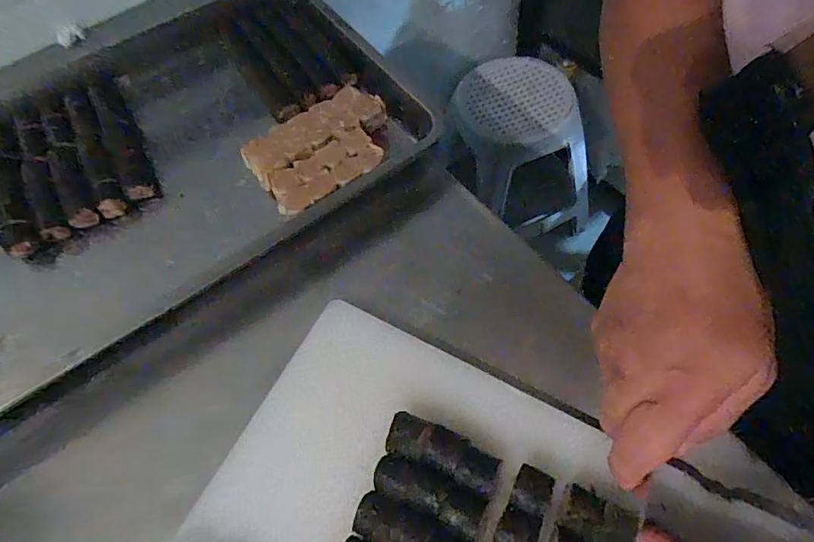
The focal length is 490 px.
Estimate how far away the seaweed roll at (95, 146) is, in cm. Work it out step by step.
Edges: (70, 89), (117, 219)
True span ≈ 15.9 cm
Span in the image = √((117 - 70)² + (219 - 89)²) = 138 px
Distance from the camera = focal length · true span / span in the image = 490 · 15.9 / 138 = 56.5 cm
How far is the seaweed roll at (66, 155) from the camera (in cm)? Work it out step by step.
Edges: (44, 97), (86, 229)
True span ≈ 15.9 cm
Span in the image = √((86 - 44)² + (229 - 97)²) = 139 px
Distance from the camera = focal length · true span / span in the image = 490 · 15.9 / 139 = 56.1 cm
